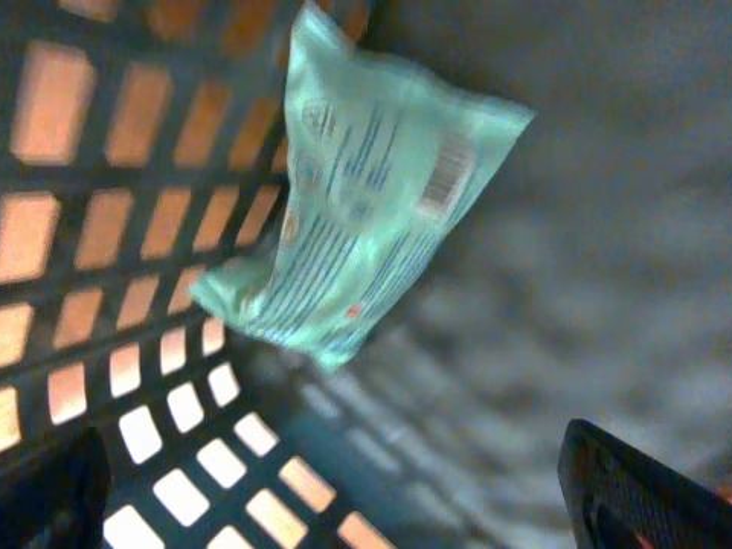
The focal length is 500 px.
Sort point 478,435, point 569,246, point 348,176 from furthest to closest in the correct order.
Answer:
1. point 478,435
2. point 569,246
3. point 348,176

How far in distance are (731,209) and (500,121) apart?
7.5cm

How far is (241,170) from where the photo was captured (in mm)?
173

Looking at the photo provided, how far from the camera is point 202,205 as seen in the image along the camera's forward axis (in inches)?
6.66

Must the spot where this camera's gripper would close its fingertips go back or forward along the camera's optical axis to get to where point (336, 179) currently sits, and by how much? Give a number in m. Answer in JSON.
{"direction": "forward", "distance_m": 0.061}

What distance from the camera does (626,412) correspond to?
0.602 ft

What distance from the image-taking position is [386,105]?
157mm

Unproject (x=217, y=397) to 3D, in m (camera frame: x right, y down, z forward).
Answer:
(-0.069, 0.057, 0.225)

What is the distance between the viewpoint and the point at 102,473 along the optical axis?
0.090 metres

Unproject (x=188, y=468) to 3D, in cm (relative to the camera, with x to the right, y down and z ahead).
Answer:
(-7.4, 8.1, 20.2)

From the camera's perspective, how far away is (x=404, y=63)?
18.4 centimetres

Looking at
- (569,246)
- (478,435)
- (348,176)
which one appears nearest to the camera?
(348,176)

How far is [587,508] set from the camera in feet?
0.280

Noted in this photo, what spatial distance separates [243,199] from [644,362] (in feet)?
0.509

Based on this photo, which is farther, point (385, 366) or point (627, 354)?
point (385, 366)

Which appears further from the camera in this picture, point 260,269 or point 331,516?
point 331,516

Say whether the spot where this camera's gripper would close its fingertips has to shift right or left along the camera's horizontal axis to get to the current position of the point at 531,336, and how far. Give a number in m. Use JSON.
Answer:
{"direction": "right", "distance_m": 0.068}

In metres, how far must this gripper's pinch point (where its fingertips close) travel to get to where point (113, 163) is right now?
0.095

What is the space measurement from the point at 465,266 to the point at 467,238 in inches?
0.43

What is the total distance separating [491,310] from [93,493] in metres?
0.148

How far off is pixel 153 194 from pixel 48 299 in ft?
0.144

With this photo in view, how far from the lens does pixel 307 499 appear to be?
225mm

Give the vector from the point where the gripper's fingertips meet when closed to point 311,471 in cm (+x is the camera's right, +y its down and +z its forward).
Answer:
(-2.0, 6.0, 13.9)

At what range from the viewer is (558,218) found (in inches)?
6.94

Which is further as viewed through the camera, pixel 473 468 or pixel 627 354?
pixel 473 468

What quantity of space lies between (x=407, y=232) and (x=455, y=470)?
4.55 inches

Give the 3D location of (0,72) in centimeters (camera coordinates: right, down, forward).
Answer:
(-7.3, -4.0, 9.4)
